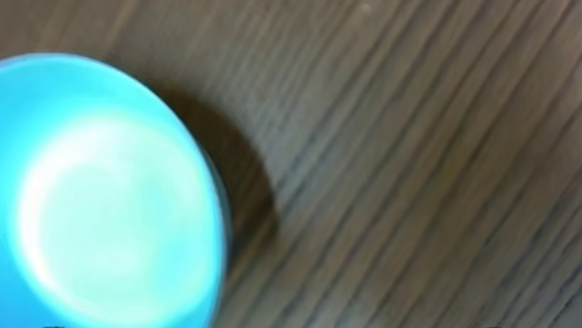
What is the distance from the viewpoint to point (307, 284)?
0.188m

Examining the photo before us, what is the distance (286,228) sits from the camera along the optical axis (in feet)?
0.619

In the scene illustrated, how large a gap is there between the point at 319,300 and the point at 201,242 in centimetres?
5.1

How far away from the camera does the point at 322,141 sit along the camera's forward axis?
18.7 cm

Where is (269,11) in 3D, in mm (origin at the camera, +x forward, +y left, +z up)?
(189, 8, 58)

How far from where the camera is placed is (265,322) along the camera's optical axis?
190 mm

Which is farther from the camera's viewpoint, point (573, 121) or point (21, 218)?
point (21, 218)

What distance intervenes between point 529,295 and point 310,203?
0.084 m

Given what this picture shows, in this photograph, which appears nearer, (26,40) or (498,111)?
(498,111)

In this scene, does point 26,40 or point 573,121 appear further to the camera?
point 26,40

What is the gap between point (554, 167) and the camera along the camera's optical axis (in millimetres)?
175

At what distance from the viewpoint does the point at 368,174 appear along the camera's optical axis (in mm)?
184

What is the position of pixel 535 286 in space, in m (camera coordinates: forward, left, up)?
(0.176, -0.086, -0.043)

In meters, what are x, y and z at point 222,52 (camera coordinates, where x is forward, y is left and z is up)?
(0.191, 0.027, 0.043)

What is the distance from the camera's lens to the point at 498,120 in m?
0.177

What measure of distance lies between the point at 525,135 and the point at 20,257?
0.661 feet

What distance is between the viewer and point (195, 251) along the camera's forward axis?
0.629 ft

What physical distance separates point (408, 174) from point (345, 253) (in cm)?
3.7

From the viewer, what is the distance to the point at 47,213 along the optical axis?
19.9 centimetres

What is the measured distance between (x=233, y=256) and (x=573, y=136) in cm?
13.0
